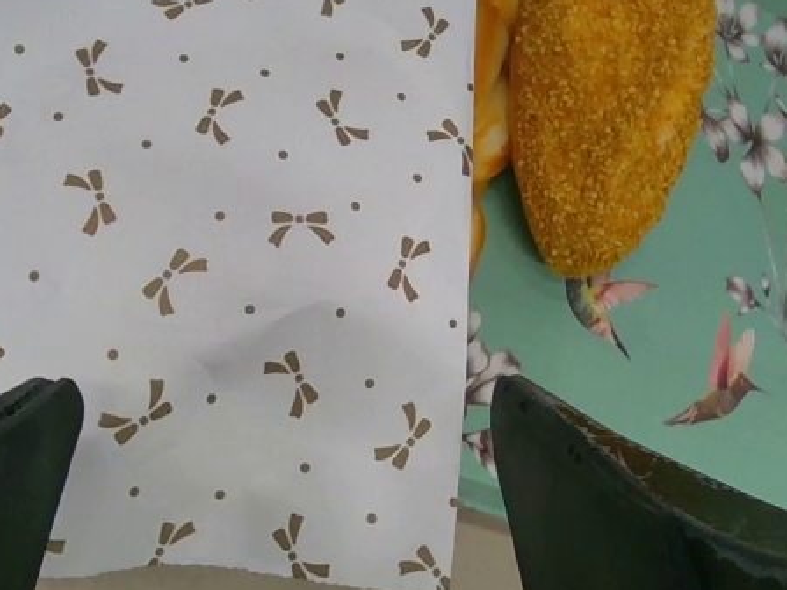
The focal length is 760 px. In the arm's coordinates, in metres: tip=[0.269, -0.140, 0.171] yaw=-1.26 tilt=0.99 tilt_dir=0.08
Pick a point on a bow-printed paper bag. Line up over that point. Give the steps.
Bow-printed paper bag: at (20, 99)
Spot straight below the gripper: (225, 381)
Offset right in the image ≈ -0.053 m
Offset up in the image ≈ 0.075 m
Image right, in the arm's axes = (cos(yaw), sin(yaw)) = (cos(-1.26), sin(-1.26)) = (0.306, -0.952)
Image up, in the arm's axes = (-sin(yaw), cos(yaw)) = (0.952, 0.306)
Move = offset right × image right + offset up × image up = -0.053 × (0.306, -0.952) + 0.075 × (0.952, 0.306) = (0.055, 0.073) m
New position = tip + move = (0.269, -0.140) + (0.055, 0.073) = (0.324, -0.067) m
Distance to move = √(0.055² + 0.073²) = 0.091 m
Lined up already (within 0.02 m)? 0.091 ≥ 0.02, so no
